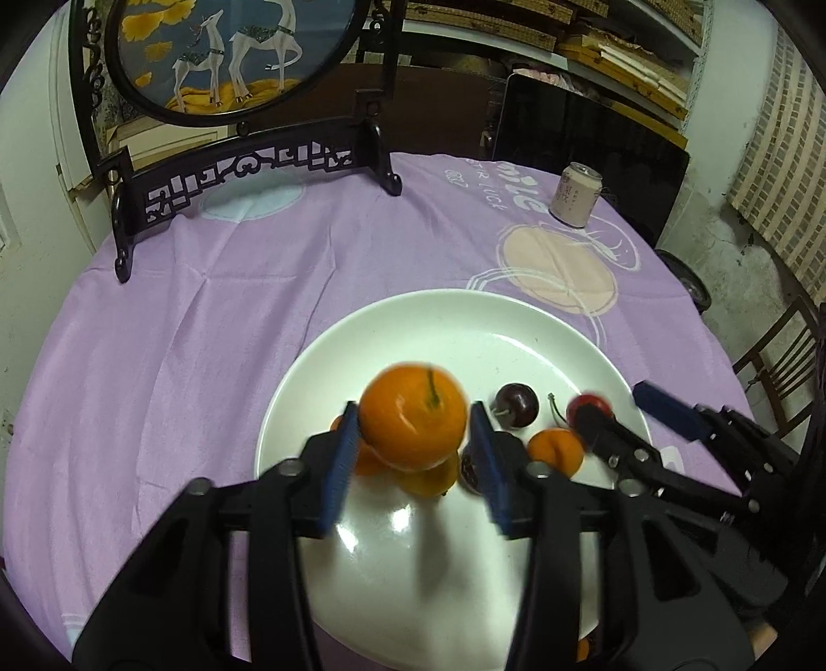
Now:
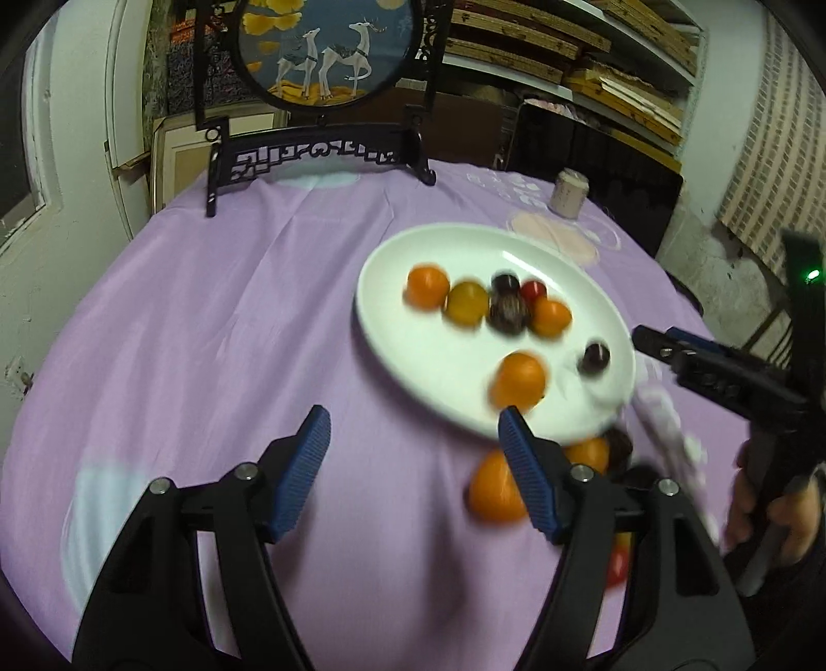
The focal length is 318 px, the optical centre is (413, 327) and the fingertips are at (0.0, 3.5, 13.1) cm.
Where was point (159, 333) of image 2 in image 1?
[79, 481]
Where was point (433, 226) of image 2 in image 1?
[387, 299]
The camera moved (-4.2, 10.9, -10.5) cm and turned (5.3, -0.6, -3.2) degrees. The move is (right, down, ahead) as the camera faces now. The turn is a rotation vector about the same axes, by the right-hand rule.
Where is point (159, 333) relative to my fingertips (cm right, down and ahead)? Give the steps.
In image 1: (79, 481)
Lens distortion: too large to triangulate
Depth by eye: about 20.9 cm
Right of the camera: about -21.8 cm
Down from the camera: about 0.5 cm
Offset = (right, down, depth) - fingertips = (-21.8, 0.5, 20.9) - (0.0, 3.5, 13.1) = (-21.8, -3.0, 7.8) cm
Between the fingers? no
